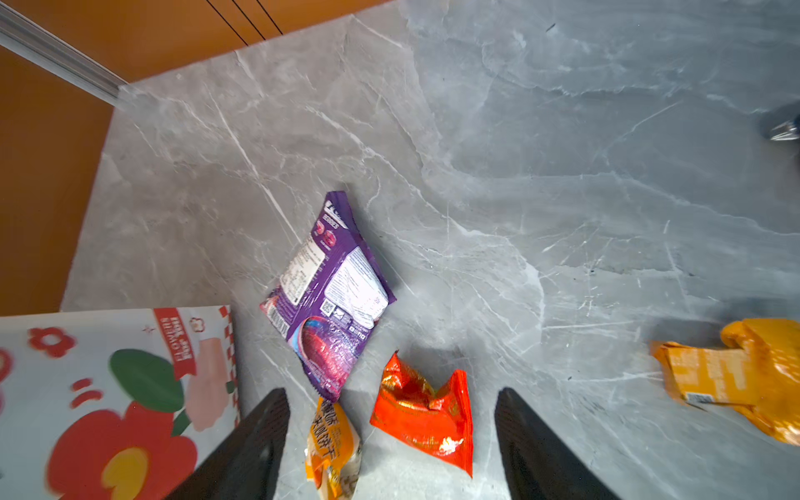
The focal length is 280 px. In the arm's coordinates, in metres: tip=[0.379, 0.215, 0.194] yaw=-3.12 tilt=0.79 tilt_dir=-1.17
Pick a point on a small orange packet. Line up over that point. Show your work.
Small orange packet: at (426, 417)
Going straight down, the gripper lands at: (456, 348)
Gap right in the picture: about -0.021 m
Gap up in the picture: about -0.045 m
Picture right, in the arm's axes = (cos(yaw), sin(yaw)) = (cos(-3.12), sin(-3.12)) = (-1.000, -0.022)
Picture up, in the arm's axes = (-sin(yaw), cos(yaw)) = (0.022, -1.000)
Move = gap right * picture right + gap up * picture up = -0.021 * (-1.000, -0.022) + (-0.045) * (0.022, -1.000) = (0.020, 0.045) m
Goal = tip + move = (0.379, 0.215) + (0.020, 0.045) = (0.399, 0.260) m
Length of the move = sqrt(0.020^2 + 0.045^2) = 0.049 m
Lined up before the move (within 0.02 m)? 0.049 >= 0.02, so no
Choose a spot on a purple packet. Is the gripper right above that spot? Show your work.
Purple packet: at (326, 304)
Going straight down, the gripper lands at: (456, 348)
Gap right in the picture: about -0.114 m
Gap up in the picture: about 0.037 m
Picture right, in the arm's axes = (cos(yaw), sin(yaw)) = (cos(-3.12), sin(-3.12)) = (-1.000, -0.022)
Picture up, in the arm's axes = (-sin(yaw), cos(yaw)) = (0.022, -1.000)
Move = gap right * picture right + gap up * picture up = -0.114 * (-1.000, -0.022) + 0.037 * (0.022, -1.000) = (0.115, -0.034) m
Goal = tip + move = (0.379, 0.215) + (0.115, -0.034) = (0.494, 0.181) m
Length of the move = sqrt(0.115^2 + (-0.034)^2) = 0.120 m
Lined up (within 0.02 m)? 0.120 >= 0.02, so no
